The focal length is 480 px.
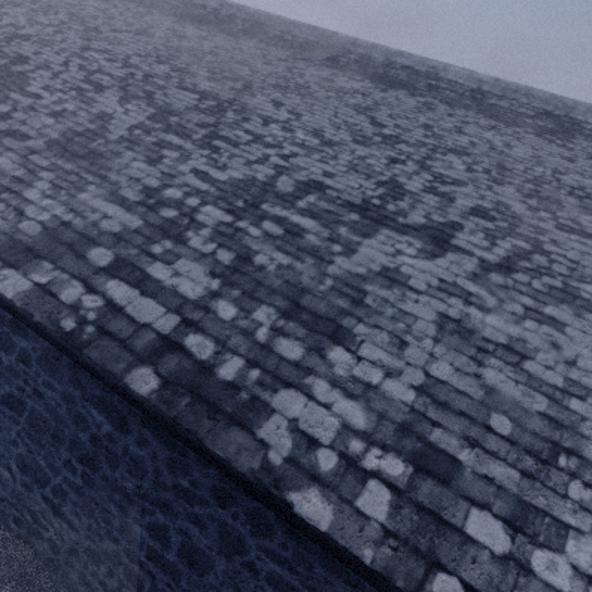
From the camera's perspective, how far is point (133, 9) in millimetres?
11811

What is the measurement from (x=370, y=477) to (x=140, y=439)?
2332 millimetres

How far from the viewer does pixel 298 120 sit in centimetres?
850

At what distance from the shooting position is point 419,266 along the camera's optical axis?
6.00 meters

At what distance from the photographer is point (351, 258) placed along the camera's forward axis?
603 cm

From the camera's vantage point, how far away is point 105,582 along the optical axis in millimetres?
5071

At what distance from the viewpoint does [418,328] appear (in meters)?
5.32

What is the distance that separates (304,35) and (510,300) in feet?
27.5

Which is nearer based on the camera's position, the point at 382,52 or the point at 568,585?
the point at 568,585

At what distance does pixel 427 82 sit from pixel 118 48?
261 inches

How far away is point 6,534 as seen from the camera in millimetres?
5573

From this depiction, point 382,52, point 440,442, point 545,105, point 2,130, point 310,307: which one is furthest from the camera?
point 382,52

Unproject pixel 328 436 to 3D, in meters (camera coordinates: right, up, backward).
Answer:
(0.30, -1.30, -4.48)

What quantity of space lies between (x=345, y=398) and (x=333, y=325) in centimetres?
89

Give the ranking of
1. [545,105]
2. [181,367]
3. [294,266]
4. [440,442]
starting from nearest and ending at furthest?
[440,442] < [181,367] < [294,266] < [545,105]

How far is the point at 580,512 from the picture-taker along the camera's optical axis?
4.14 m

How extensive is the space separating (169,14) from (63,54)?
3315mm

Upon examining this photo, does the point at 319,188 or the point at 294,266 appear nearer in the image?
the point at 294,266

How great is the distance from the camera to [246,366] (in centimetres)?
493

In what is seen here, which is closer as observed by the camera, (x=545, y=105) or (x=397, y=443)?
(x=397, y=443)

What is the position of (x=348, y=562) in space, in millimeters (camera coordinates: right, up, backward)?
(415, -2129, -3879)

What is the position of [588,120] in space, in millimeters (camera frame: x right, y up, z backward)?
(5373, 3251, -8783)

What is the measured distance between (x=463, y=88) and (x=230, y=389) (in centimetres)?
806
